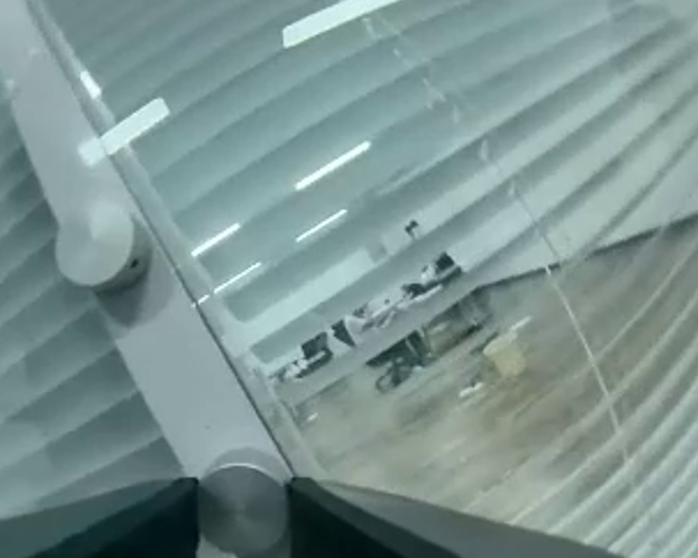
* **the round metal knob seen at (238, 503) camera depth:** 0.093 metres
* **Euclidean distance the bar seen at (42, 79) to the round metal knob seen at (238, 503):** 0.189 metres
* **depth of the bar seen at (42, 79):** 0.103 metres
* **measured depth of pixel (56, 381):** 0.118 metres
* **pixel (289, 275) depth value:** 0.138 metres
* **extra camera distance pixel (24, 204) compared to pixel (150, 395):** 0.031 metres
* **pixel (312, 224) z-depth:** 0.143 metres
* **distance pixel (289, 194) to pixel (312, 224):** 0.016 metres
